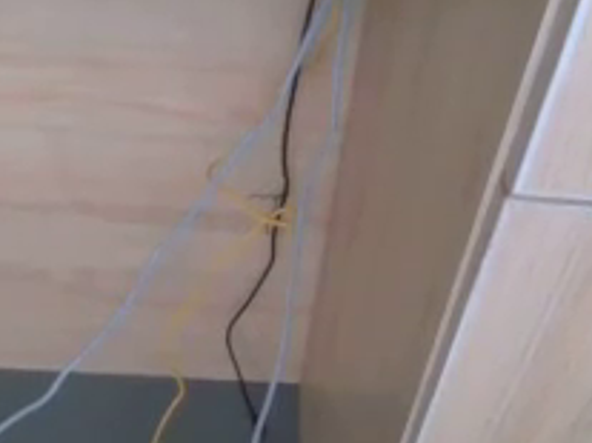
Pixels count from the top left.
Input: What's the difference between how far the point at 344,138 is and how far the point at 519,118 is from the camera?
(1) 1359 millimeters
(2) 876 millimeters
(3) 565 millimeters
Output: (3)
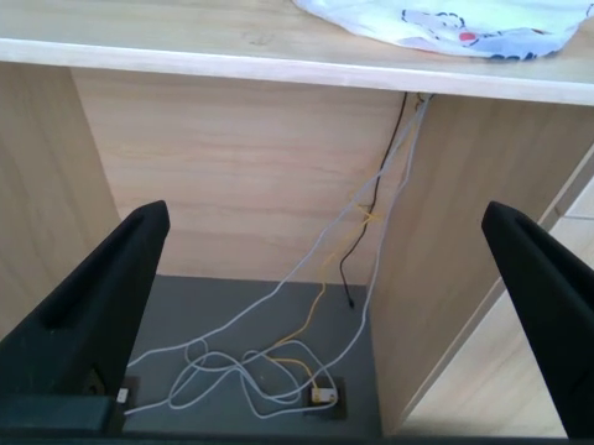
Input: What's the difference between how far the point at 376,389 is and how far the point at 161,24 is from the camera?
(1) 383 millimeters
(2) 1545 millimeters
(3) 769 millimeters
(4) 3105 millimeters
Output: (3)
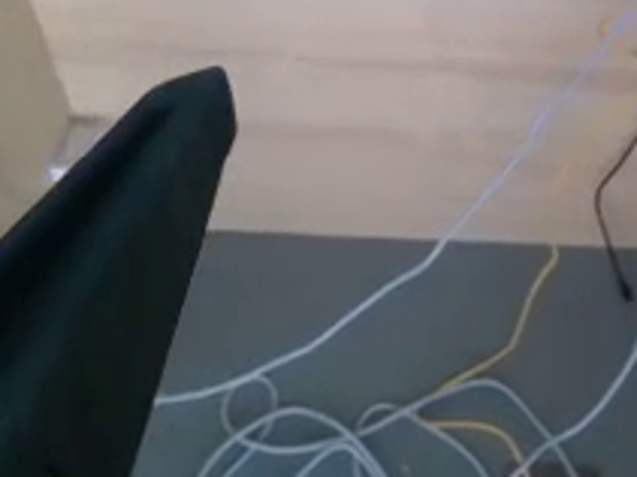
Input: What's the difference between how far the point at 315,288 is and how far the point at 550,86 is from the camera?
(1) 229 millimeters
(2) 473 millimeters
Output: (1)
